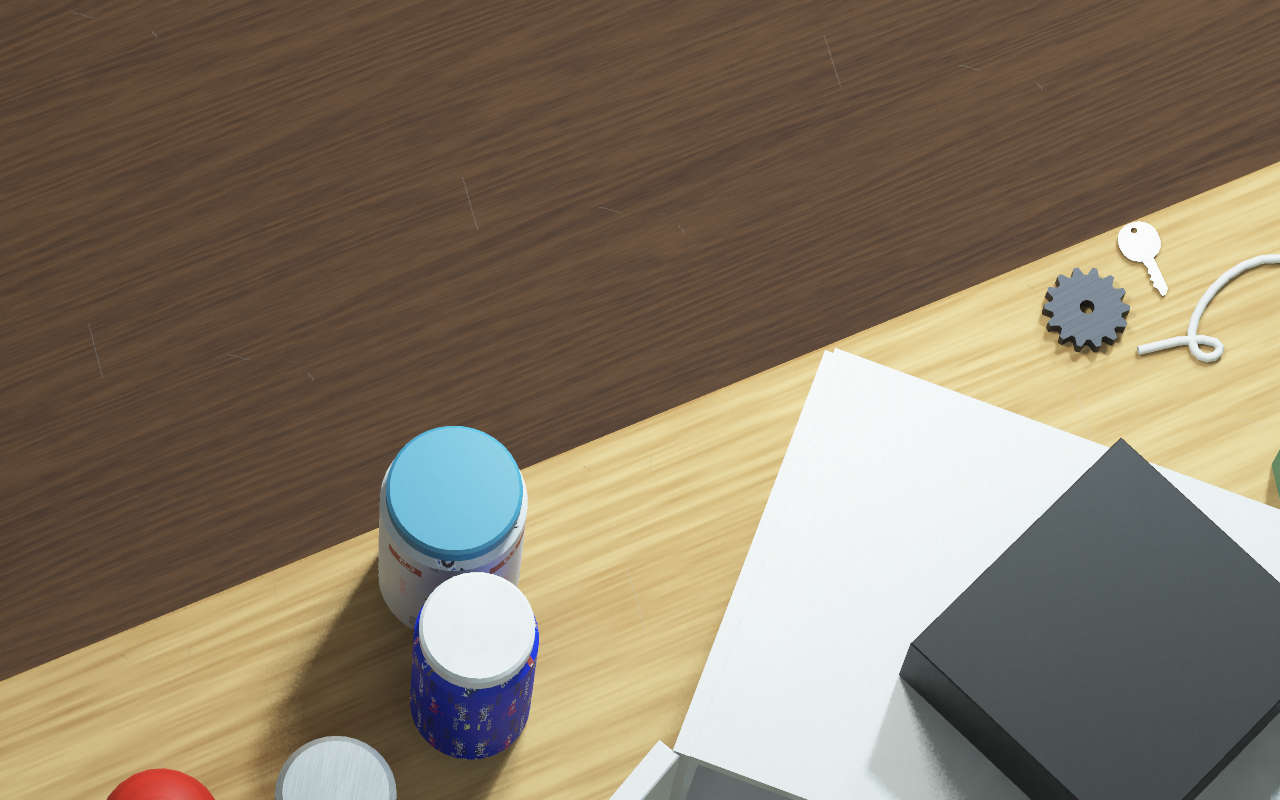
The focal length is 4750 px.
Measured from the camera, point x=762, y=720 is 8.3 ft away.
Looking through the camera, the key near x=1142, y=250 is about 9.4 ft away.
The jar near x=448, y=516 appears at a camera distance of 8.6 ft.
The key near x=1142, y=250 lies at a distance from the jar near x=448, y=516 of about 1.6 ft.
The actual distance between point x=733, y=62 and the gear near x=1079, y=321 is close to 3.3 ft.
